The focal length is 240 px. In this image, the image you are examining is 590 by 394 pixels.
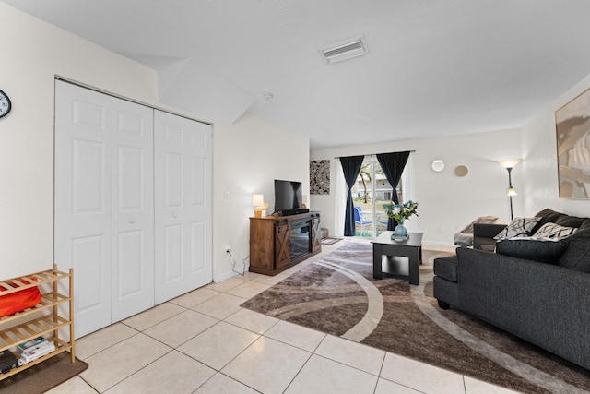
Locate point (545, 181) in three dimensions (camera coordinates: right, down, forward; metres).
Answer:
(3.97, -0.25, 3.82)

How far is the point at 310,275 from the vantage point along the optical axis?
11.9 ft

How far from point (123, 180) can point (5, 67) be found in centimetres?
106

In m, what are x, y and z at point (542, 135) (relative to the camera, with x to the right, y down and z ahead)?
(3.98, -0.99, 3.87)

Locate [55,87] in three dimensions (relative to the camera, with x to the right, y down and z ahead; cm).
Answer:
(-194, -89, 196)

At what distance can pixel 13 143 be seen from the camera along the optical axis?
1735 millimetres

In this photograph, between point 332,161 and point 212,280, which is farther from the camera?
point 332,161

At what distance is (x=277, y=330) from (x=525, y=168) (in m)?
5.61

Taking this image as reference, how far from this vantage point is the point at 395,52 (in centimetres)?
226

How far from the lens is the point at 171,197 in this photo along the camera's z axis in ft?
9.17

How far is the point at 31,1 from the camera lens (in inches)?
66.2

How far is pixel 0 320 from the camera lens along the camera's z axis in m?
1.45

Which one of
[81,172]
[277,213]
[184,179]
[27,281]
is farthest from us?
[277,213]

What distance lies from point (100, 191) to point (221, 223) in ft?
4.90

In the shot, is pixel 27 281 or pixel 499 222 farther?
pixel 499 222

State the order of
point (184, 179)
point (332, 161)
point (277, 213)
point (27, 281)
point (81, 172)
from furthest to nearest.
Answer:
point (332, 161)
point (277, 213)
point (184, 179)
point (81, 172)
point (27, 281)

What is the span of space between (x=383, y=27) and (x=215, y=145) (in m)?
2.38

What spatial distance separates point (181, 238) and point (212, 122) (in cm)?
158

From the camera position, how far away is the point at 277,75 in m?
2.72

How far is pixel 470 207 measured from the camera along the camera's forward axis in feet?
17.4

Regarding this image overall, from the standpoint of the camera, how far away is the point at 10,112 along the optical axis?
5.67 feet

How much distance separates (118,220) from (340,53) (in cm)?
266

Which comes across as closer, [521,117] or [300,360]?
[300,360]
